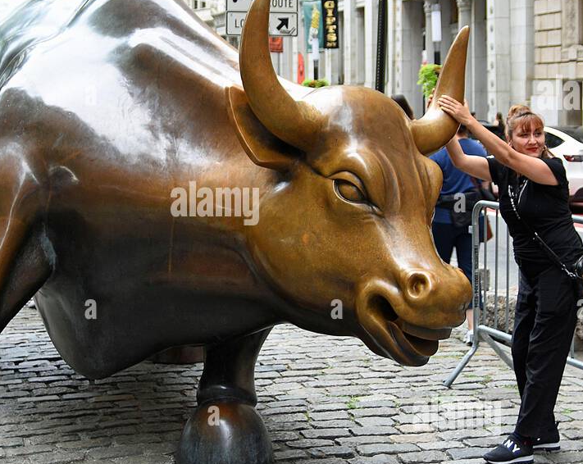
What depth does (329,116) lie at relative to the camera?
15.9 ft

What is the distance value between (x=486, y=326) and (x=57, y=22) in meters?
3.94

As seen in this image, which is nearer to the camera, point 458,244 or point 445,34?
point 458,244

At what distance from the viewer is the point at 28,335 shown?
32.0ft

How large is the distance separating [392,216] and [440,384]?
3.63 meters

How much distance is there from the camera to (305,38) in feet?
202

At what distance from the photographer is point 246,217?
16.3 feet

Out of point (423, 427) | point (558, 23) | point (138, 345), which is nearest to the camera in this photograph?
point (138, 345)

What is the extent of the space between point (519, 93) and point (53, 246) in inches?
1400

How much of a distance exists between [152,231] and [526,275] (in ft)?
8.00

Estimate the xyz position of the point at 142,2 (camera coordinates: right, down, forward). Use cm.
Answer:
(-74, -114, 576)

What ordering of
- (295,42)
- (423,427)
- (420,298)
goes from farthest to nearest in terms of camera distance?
(295,42), (423,427), (420,298)

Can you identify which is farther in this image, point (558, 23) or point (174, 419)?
point (558, 23)

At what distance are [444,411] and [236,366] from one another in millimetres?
1899

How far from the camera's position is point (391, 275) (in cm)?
462

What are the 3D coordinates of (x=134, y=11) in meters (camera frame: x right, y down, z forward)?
(-0.78, -1.10, 5.74)

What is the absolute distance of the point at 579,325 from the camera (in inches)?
332

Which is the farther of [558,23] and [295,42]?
[295,42]

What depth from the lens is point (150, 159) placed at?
17.1 ft

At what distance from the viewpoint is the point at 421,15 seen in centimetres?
5028

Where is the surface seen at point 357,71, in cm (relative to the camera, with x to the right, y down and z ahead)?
(322, -792, 5782)

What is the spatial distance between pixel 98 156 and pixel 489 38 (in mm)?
36940

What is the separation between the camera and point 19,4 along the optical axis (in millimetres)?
7672
